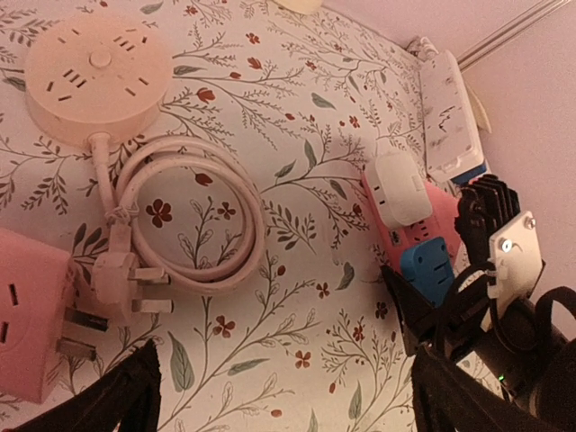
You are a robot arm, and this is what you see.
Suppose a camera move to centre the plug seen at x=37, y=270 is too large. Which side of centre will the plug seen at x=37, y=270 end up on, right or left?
right

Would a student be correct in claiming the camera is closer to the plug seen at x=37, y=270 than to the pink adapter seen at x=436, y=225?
yes

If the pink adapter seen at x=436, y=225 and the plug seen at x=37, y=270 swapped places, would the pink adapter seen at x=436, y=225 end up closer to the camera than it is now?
yes

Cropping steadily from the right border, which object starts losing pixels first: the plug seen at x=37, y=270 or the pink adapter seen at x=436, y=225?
the pink adapter

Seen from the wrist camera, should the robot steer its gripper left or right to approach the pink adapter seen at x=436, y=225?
right

